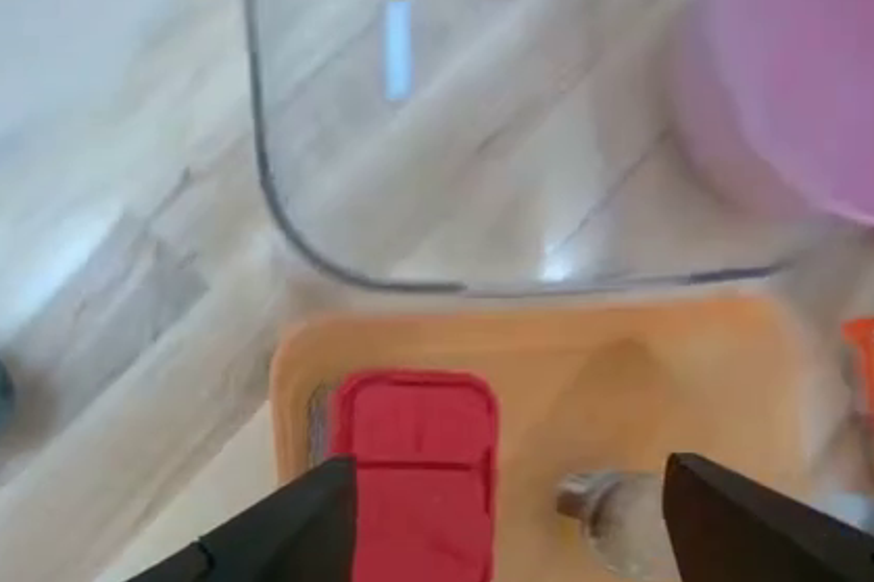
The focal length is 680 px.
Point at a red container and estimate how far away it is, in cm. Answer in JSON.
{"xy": [411, 489], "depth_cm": 18.4}
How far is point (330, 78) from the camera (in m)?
0.27
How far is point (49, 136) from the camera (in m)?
0.24
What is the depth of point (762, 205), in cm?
28.1
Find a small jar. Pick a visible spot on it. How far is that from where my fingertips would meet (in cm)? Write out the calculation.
Where the fingertips would meet: at (523, 485), depth: about 11.0 cm
Small jar: at (612, 520), depth: about 24.5 cm
Forward = object depth - fingertip depth = 24.5 - 11.0 = 13.5 cm
Right of the fingertips: about 4.5 cm
Down from the fingertips: about 3.6 cm
Distance = sqrt(forward^2 + right^2 + down^2) = sqrt(13.5^2 + 4.5^2 + 3.6^2) = 14.7 cm
